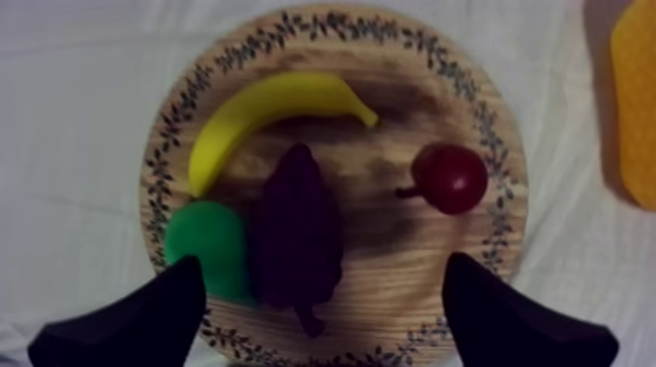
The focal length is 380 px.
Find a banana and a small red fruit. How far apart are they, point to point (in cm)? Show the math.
Banana: pixel (295, 93), depth: about 25.3 cm
Small red fruit: pixel (447, 170), depth: about 23.6 cm
Difference across the image: about 11.2 cm
Depth difference = 25.3 - 23.6 = 1.7 cm
Straight-line distance = sqrt(difference across the image^2 + depth difference^2) = sqrt(11.2^2 + 1.7^2) = 11.3 cm
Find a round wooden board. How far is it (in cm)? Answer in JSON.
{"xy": [431, 95], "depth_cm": 27.3}
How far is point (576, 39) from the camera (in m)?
0.272
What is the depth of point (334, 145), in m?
0.281
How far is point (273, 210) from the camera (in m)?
0.243
